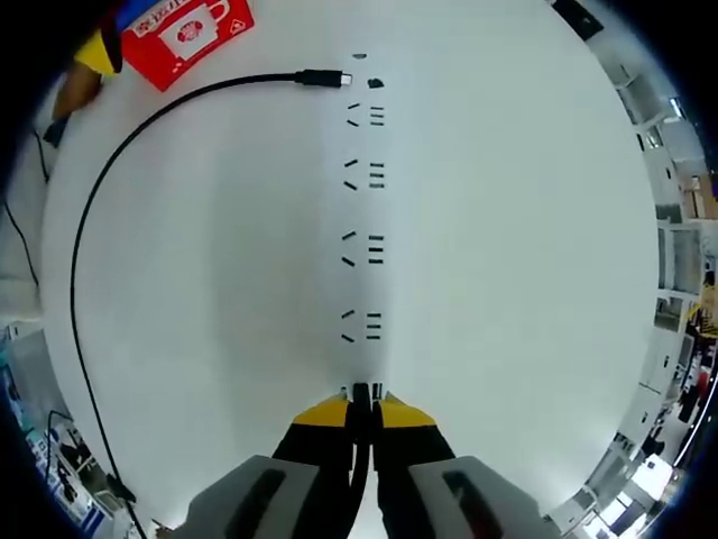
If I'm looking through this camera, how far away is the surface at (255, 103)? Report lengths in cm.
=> About 11.0 cm.
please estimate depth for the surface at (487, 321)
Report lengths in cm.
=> Maybe 13.5 cm.
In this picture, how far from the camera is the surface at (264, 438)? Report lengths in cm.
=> Close to 13.4 cm.
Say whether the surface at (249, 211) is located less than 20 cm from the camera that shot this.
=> yes
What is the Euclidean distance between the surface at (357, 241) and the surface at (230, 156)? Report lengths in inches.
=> I'd say 3.8 in.
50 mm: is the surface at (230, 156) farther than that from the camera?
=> yes
